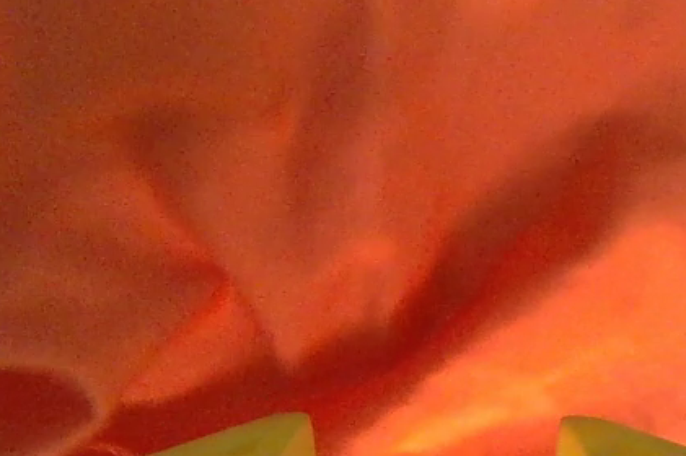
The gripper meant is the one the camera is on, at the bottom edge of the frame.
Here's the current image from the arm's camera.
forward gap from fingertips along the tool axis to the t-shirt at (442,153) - 0.101 m
